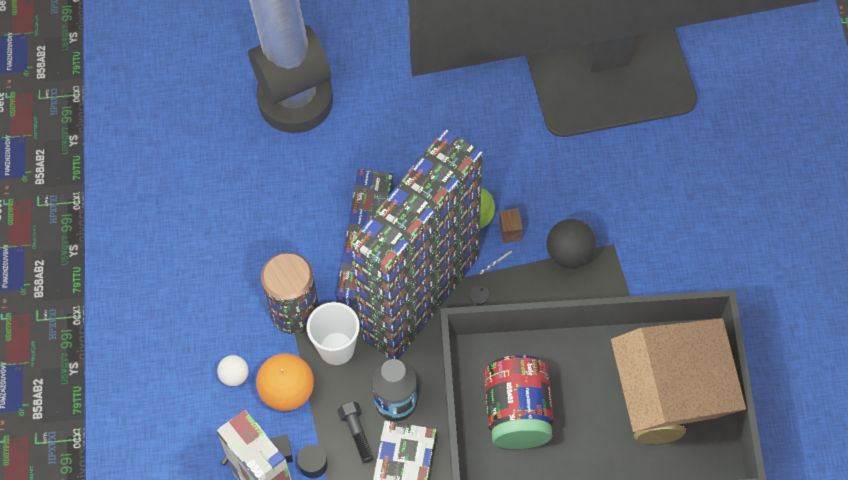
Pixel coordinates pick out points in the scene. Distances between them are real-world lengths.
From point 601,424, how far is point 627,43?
0.542 metres

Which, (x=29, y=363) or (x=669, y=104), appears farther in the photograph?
(x=29, y=363)

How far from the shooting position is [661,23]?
218.3 centimetres

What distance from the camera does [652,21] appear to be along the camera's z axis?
2173mm

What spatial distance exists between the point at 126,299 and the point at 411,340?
15.29 inches

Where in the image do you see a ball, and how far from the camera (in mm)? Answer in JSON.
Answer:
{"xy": [232, 370], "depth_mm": 2059}

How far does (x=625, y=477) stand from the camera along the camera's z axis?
202.6 centimetres

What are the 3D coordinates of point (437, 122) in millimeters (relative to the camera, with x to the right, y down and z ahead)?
(19, -166, 2260)

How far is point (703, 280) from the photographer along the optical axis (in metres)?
2.148

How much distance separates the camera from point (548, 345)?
6.911 ft

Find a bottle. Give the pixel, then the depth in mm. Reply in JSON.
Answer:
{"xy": [395, 390], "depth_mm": 1989}

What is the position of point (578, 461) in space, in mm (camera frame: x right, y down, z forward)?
(197, 282, 2036)

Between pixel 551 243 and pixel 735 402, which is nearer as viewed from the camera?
pixel 735 402

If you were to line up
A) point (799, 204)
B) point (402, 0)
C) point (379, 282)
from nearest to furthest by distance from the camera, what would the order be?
point (379, 282) < point (799, 204) < point (402, 0)

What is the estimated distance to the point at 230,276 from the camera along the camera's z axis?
2160mm

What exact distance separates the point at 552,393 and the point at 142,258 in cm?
58.4

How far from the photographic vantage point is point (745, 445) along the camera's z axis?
2.015m

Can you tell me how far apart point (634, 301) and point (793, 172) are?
1.113ft

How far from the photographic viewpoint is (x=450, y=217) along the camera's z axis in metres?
1.938
